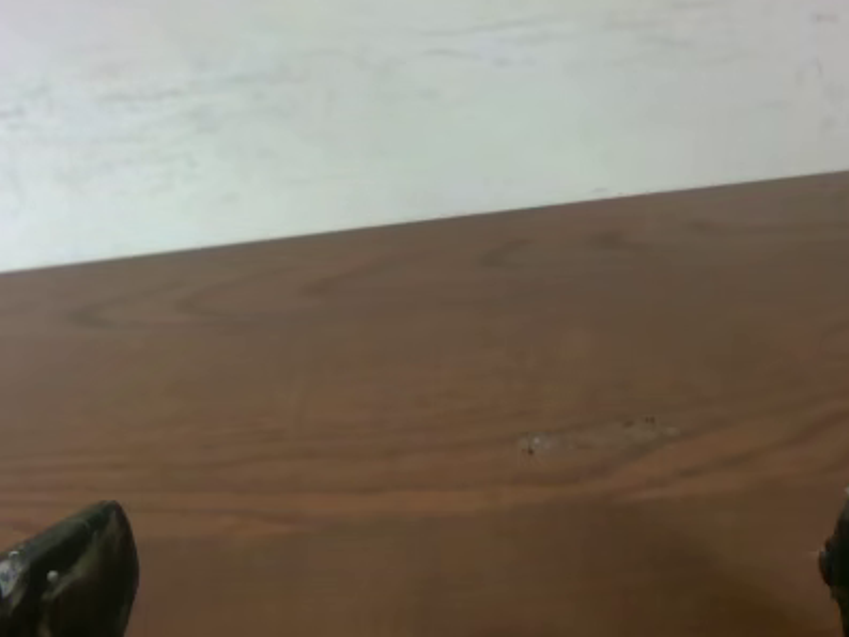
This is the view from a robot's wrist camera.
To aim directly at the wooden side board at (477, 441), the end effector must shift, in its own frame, down.
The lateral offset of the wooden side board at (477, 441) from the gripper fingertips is 3 millimetres right.
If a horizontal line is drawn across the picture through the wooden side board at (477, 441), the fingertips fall below it.
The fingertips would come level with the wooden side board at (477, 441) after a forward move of 228 millimetres.
